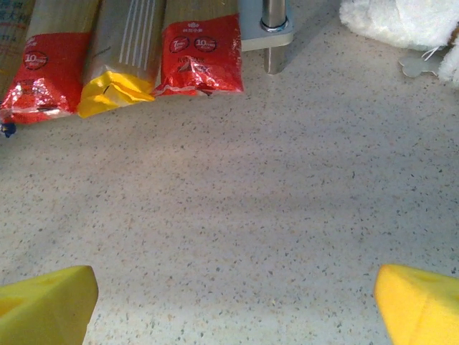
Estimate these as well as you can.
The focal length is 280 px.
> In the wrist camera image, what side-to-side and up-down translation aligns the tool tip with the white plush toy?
Right by 7.9 in, up by 3.4 in
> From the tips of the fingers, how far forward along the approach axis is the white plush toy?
11.2 in
